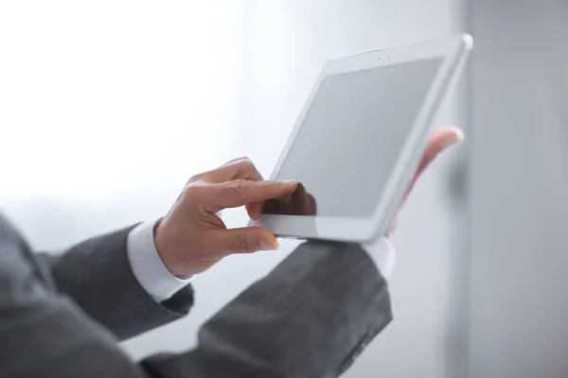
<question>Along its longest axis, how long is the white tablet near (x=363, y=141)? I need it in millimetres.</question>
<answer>228mm</answer>
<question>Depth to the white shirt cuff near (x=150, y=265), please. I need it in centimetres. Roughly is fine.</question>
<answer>94cm</answer>
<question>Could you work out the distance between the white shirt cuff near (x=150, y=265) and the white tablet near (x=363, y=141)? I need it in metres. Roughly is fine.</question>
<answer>0.25m</answer>
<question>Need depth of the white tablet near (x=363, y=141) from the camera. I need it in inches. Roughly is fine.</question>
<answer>33in</answer>
